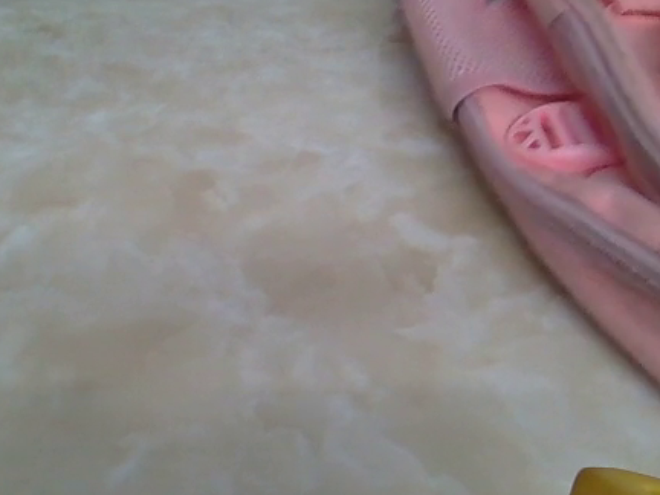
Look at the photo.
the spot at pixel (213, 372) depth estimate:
189 mm.
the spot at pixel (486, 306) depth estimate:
218 mm.
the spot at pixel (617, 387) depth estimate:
199 mm.
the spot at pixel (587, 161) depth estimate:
237 mm.
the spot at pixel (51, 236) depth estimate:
225 mm.
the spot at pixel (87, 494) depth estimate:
157 mm.
